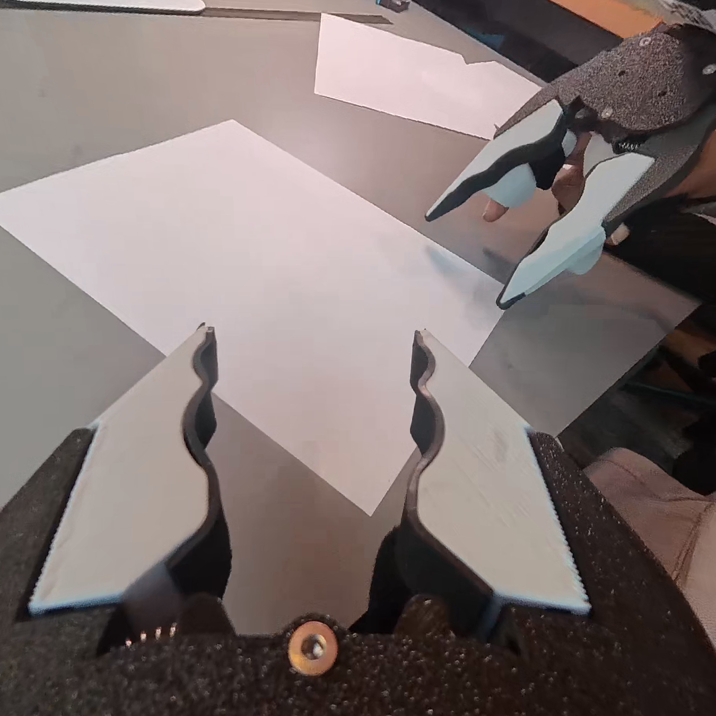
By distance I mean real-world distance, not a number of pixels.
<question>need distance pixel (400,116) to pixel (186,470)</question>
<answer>49.4 centimetres.</answer>
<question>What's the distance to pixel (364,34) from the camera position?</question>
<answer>62.0 centimetres.</answer>
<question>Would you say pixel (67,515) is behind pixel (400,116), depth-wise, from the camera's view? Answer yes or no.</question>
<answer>No.</answer>
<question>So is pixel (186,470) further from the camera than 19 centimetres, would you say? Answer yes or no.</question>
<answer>No.</answer>
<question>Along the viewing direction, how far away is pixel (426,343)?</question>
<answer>12.9 centimetres.</answer>
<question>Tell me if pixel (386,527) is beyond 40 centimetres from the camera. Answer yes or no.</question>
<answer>No.</answer>
